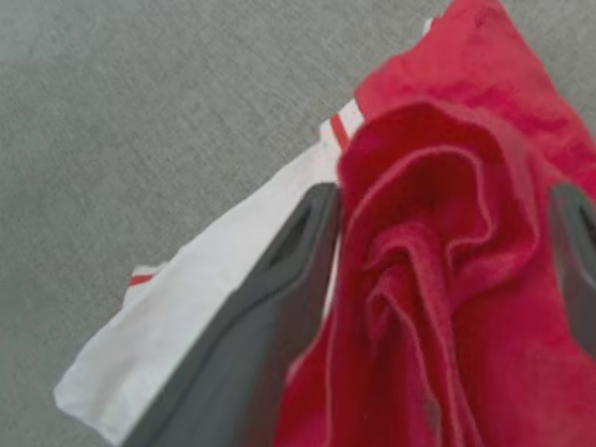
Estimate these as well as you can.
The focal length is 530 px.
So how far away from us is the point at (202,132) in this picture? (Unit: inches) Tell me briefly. The depth is 8.9 inches.
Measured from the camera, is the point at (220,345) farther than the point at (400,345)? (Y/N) N
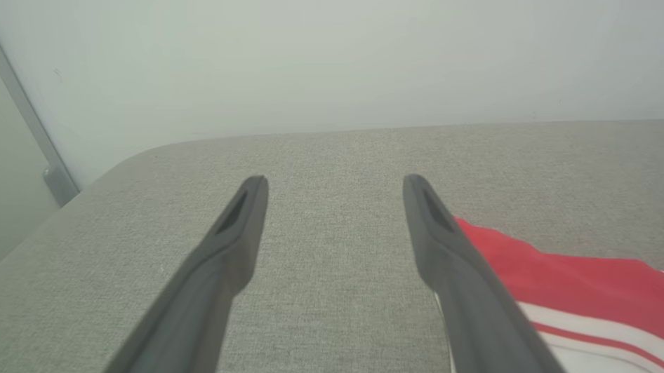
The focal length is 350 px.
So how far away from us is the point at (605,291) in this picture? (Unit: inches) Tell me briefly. The depth is 7.7 inches.
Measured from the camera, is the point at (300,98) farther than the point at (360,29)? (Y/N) Y
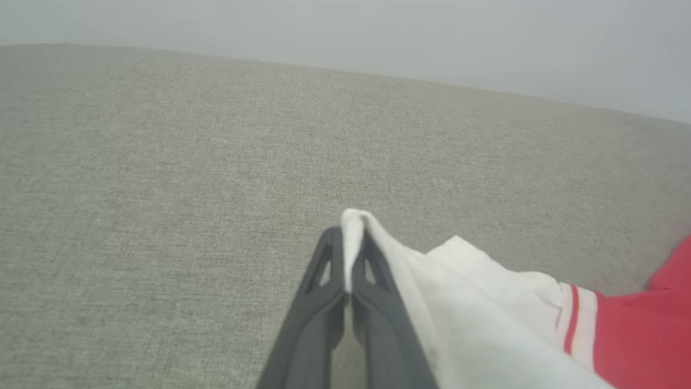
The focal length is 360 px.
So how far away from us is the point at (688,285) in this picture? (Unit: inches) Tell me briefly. The depth is 7.8 inches.
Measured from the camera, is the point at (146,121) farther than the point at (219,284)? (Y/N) Y
